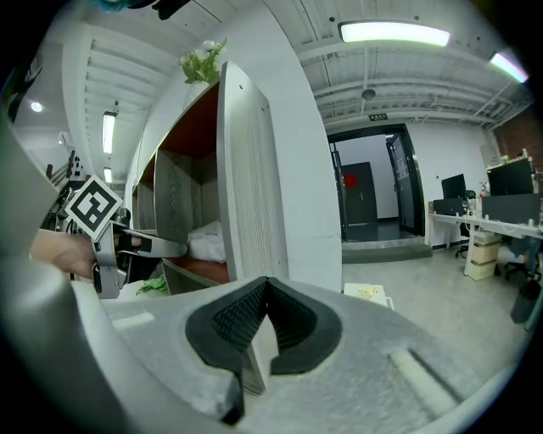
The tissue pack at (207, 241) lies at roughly 203 mm from the camera.
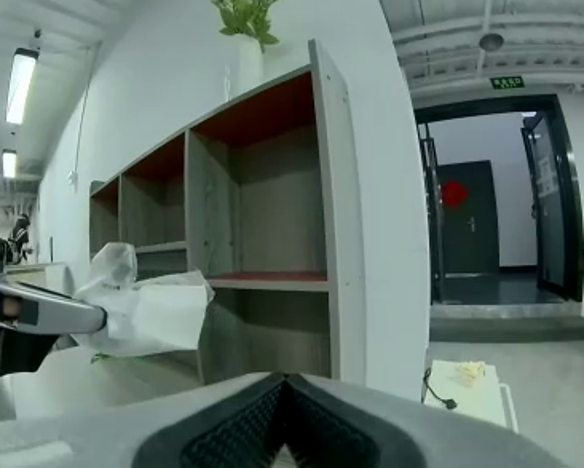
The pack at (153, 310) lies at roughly 177 mm from the camera.
